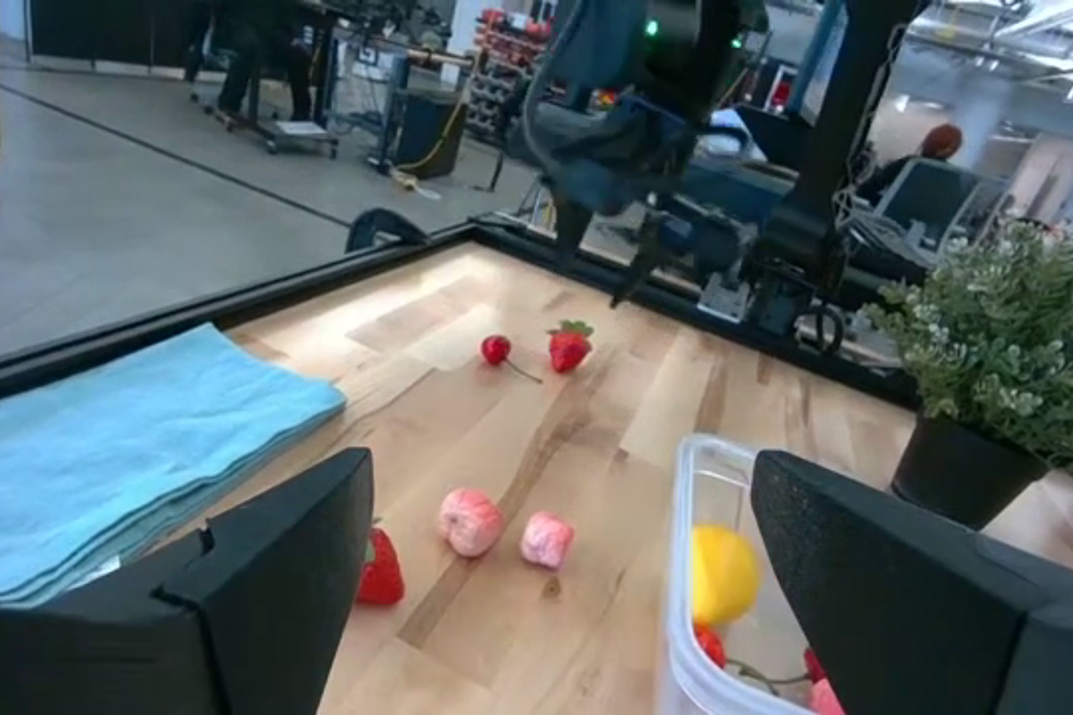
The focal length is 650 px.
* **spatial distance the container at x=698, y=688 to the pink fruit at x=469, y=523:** 13 centimeters
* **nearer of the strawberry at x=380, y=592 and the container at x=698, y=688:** The container
